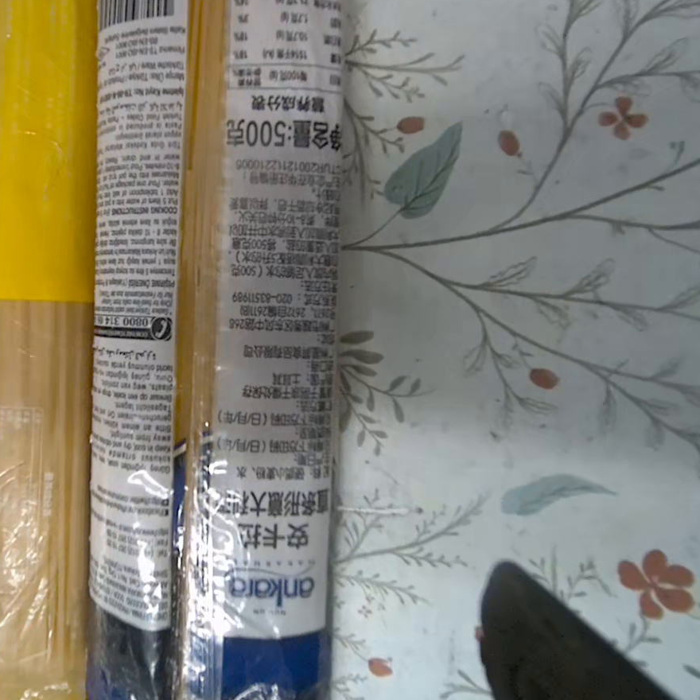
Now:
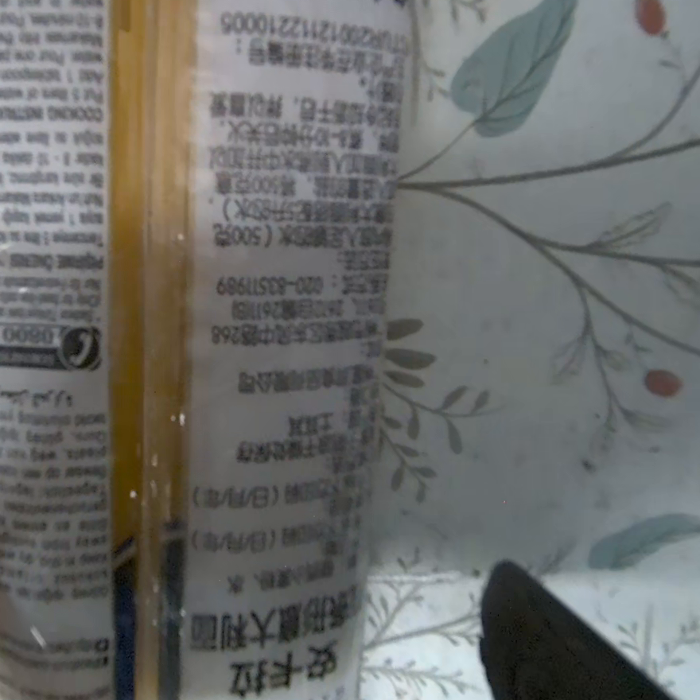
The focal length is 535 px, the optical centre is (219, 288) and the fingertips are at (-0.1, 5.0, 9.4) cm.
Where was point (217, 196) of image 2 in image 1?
[232, 250]
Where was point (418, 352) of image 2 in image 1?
[371, 352]
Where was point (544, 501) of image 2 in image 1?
[465, 460]
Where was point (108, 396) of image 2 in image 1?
[174, 356]
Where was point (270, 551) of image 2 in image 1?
[262, 454]
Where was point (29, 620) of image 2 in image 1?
[125, 482]
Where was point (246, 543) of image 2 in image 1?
[247, 446]
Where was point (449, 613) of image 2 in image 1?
[401, 539]
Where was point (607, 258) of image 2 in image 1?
[495, 293]
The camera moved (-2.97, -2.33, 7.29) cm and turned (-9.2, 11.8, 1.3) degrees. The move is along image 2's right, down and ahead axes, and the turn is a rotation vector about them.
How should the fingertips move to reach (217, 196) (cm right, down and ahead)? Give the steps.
Same point in image 1: (232, 250)
Lens distortion: small
Corrected for the turn = (232, 250) rotated by (9.2, -11.8, -1.3) degrees = (117, 161)
Shift in x = 117 - 217 = -100 px
Pixels from centre = 117 - 219 = -102 px
Depth = (focal length · move right - pixels from centre · move ahead) / shift = (535 · (-2.97) - (-102) · 7.29) / (-100) = (-1588.95 - (-743.58)) / (-100) = -845.37 / (-100) = 8.5 cm
Right of the camera = (x - centre x) · depth / focal length = (217 - 219) · 8.5 / 535 = 0.0 cm
Down from the camera = (y - centre y) · depth / focal length = (196 - 288) · 8.5 / 535 = -1.5 cm
From the fingertips = (right, down, depth) - fingertips = (0.0, -1.5, 8.5) - (-0.1, 5.0, 9.4) = (0.1, -6.5, -0.9) cm
Between the fingers? no
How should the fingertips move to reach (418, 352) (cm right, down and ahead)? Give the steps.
Same point in image 1: (371, 352)
Lens distortion: small
Corrected for the turn = (371, 352) rotated by (9.2, -11.8, -1.3) degrees = (257, 263)
Shift in x = 257 - 418 = -161 px
Pixels from centre = 257 - 219 = 38 px
Depth = (focal length · move right - pixels from centre · move ahead) / shift = (535 · (-2.97) - 38 · 7.29) / (-161) = (-1588.95 - 277.02) / (-161) = -1865.97 / (-161) = 11.6 cm
Right of the camera = (x - centre x) · depth / focal length = (418 - 219) · 11.6 / 535 = 4.3 cm
Down from the camera = (y - centre y) · depth / focal length = (352 - 288) · 11.6 / 535 = 1.4 cm
From the fingertips = (right, down, depth) - fingertips = (4.3, 1.4, 11.6) - (-0.1, 5.0, 9.4) = (4.4, -3.6, 2.2) cm
Between the fingers? no
